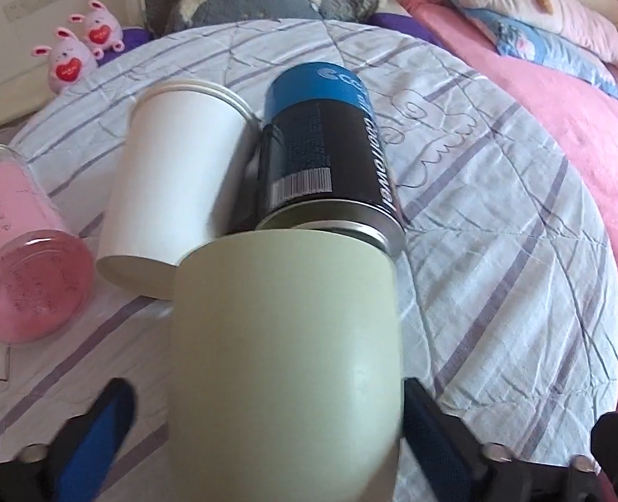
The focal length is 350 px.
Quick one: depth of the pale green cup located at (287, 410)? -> 0.074 m
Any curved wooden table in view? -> No
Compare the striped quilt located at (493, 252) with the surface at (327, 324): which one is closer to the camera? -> The surface at (327, 324)
